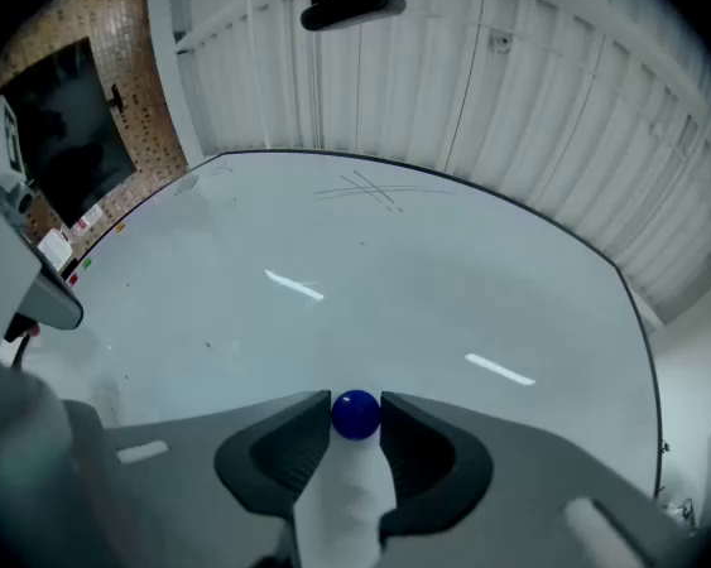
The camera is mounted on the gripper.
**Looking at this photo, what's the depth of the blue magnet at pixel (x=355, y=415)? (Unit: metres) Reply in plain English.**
The blue magnet at pixel (x=355, y=415) sits 0.10 metres from the camera.

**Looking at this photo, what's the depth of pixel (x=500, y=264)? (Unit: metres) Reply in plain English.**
Pixel (x=500, y=264) sits 0.19 metres from the camera.

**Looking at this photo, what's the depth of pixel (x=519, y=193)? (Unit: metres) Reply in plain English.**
Pixel (x=519, y=193) sits 1.19 metres from the camera.

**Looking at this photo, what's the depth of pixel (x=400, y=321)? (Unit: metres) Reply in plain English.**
Pixel (x=400, y=321) sits 0.14 metres from the camera.

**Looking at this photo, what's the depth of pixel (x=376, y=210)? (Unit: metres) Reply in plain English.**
Pixel (x=376, y=210) sits 0.25 metres from the camera.

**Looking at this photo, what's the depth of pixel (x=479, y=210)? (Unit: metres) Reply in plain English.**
Pixel (x=479, y=210) sits 0.27 metres from the camera.

